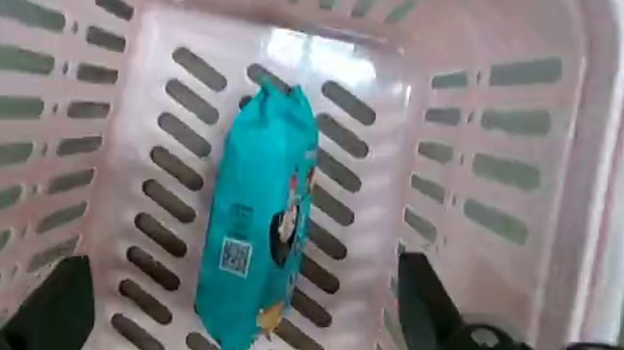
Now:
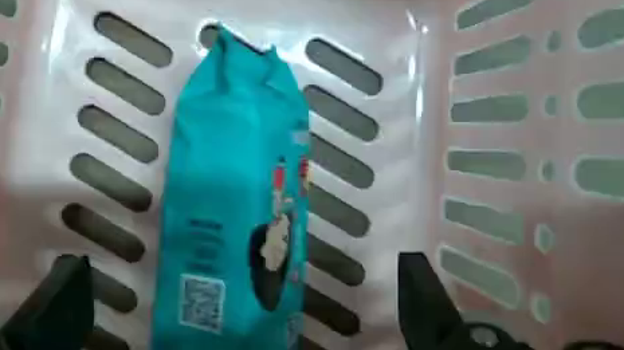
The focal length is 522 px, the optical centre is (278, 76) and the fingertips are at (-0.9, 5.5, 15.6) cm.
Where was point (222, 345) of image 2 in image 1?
[246, 285]
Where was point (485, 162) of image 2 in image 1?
[427, 187]
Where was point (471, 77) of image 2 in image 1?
[431, 125]
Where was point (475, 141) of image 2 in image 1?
[425, 171]
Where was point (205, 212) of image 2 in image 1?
[242, 200]
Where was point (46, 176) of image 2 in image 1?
[133, 157]
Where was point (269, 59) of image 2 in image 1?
[296, 99]
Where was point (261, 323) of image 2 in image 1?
[272, 275]
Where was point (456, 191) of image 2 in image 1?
[412, 202]
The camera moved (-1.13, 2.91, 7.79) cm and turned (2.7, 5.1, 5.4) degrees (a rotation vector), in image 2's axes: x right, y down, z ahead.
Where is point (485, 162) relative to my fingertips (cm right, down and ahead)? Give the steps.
Same point in image 1: (427, 187)
Lens distortion: small
Without the rotation = (427, 187) rotated by (-2.7, -5.1, -5.4) degrees = (390, 198)
Parallax in x = 390 - 485 = -95 px
Pixels from centre = 390 - 278 = 112 px
Depth = (focal length * move right - pixels from centre * move ahead) / parallax = (522 * (-1.13) - 112 * 7.79) / (-95) = (-589.86 - 872.48) / (-95) = -1462.34 / (-95) = 15.4 cm
Right of the camera = (x - centre x) * depth / focal length = (485 - 278) * 15.4 / 522 = 6.1 cm
Down from the camera = (y - centre y) * depth / focal length = (162 - 76) * 15.4 / 522 = 2.5 cm
Offset = (right, down, depth) - fingertips = (6.1, 2.5, 15.4) - (-0.9, 5.5, 15.6) = (7.0, -3.0, -0.2) cm
Between the fingers? no
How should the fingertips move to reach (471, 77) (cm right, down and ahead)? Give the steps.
Same point in image 1: (431, 125)
Lens distortion: small
Without the rotation = (431, 125) rotated by (-2.7, -5.1, -5.4) degrees = (387, 136)
Parallax in x = 387 - 471 = -84 px
Pixels from centre = 387 - 278 = 109 px
Depth = (focal length * move right - pixels from centre * move ahead) / parallax = (522 * (-1.13) - 109 * 7.79) / (-84) = (-589.86 - 849.11) / (-84) = -1438.97 / (-84) = 17.1 cm
Right of the camera = (x - centre x) * depth / focal length = (471 - 278) * 17.1 / 522 = 6.3 cm
Down from the camera = (y - centre y) * depth / focal length = (77 - 76) * 17.1 / 522 = 0.0 cm
Offset = (right, down, depth) - fingertips = (6.3, 0.0, 17.1) - (-0.9, 5.5, 15.6) = (7.2, -5.5, 1.5) cm
Between the fingers? no
